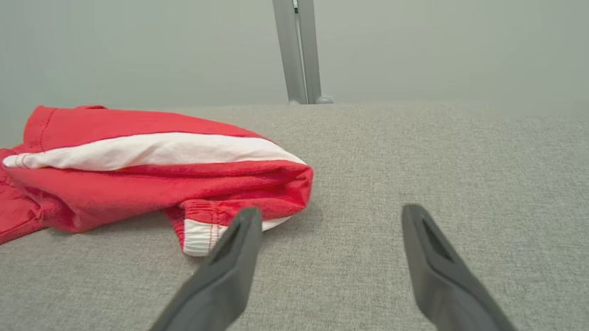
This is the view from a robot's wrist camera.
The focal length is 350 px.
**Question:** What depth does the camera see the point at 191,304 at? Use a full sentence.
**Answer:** The picture puts the point at 191,304 at a depth of 7.3 centimetres.

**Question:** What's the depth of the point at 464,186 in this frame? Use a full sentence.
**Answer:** The point at 464,186 sits 24.9 centimetres from the camera.

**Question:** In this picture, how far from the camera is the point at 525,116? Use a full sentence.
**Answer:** From the look of it, the point at 525,116 is 33.7 centimetres from the camera.

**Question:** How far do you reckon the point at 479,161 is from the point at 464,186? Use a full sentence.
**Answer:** A straight line from the point at 479,161 to the point at 464,186 would be 4.0 centimetres long.

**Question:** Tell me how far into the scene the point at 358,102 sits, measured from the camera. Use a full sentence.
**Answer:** Seen from the camera, the point at 358,102 lies at a depth of 74.1 centimetres.

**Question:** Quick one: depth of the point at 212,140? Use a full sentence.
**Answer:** From the look of it, the point at 212,140 is 24.3 centimetres from the camera.

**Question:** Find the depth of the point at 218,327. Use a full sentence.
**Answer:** The point at 218,327 lies at roughly 7.5 centimetres from the camera.

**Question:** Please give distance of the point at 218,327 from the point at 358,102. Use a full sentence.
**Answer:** The distance separating the point at 218,327 and the point at 358,102 is roughly 70.3 centimetres.

